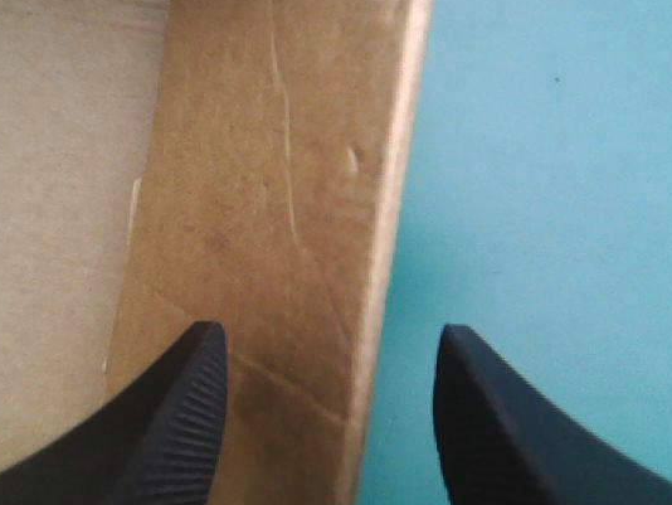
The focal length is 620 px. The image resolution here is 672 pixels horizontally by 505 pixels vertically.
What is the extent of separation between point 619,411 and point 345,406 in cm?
13.8

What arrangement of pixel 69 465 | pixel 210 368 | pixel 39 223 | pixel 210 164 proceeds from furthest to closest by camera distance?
pixel 39 223
pixel 210 164
pixel 210 368
pixel 69 465

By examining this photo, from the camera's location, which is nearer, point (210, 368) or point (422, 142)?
point (210, 368)

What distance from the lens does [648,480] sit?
0.074m

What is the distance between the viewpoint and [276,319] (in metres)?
0.124

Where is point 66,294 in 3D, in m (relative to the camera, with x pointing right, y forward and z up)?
(-0.087, 0.202, -0.013)

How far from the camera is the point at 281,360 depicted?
122 mm

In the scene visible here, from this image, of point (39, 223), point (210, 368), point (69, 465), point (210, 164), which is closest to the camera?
point (69, 465)

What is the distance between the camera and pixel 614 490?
71mm

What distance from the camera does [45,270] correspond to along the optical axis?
0.661ft

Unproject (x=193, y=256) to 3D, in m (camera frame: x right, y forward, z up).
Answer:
(-0.036, 0.156, -0.001)

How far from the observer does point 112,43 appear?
0.190m

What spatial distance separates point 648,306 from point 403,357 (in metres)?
0.080

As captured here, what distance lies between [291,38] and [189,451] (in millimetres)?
78

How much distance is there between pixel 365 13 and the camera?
0.343 feet

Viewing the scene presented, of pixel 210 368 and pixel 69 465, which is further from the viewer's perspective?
pixel 210 368

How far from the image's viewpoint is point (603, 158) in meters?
0.198

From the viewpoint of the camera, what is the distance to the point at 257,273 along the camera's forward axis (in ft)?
0.428

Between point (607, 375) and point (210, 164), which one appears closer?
point (210, 164)

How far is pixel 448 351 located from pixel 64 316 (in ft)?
0.466

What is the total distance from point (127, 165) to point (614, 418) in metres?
0.177

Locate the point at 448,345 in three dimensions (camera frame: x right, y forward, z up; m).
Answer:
(0.020, 0.111, -0.016)

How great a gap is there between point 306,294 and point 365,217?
0.069 feet
